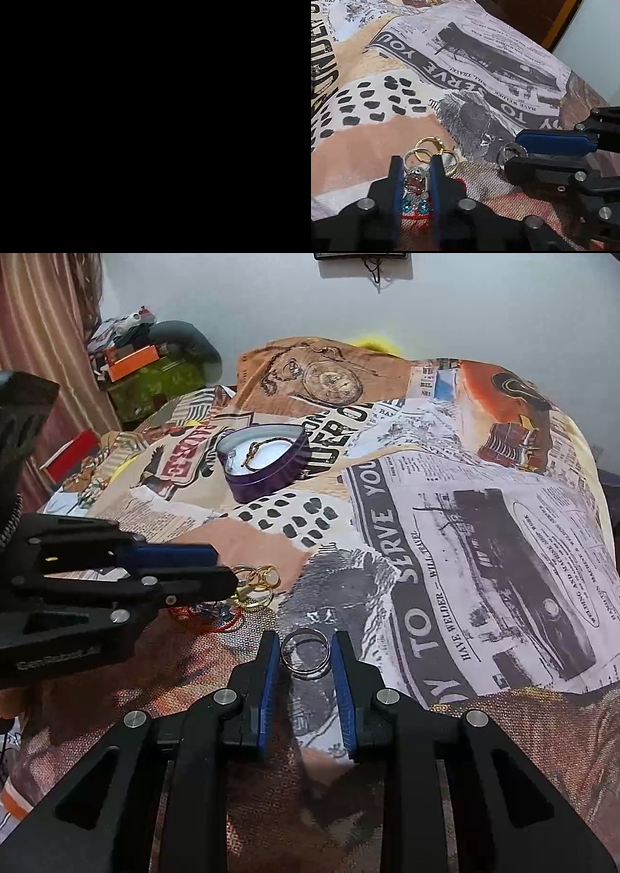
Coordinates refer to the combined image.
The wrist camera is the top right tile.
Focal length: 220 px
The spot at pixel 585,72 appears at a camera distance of 41.2 in.
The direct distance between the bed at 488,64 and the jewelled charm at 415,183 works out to 7.1 in.
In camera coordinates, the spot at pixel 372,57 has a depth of 6.8 in.
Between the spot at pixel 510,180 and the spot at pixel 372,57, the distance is 6.0 in.
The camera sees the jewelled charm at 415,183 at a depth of 4.8 in.
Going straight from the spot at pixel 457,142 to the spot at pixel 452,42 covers 6.0 in.
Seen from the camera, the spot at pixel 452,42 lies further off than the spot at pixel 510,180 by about 4.6 in.
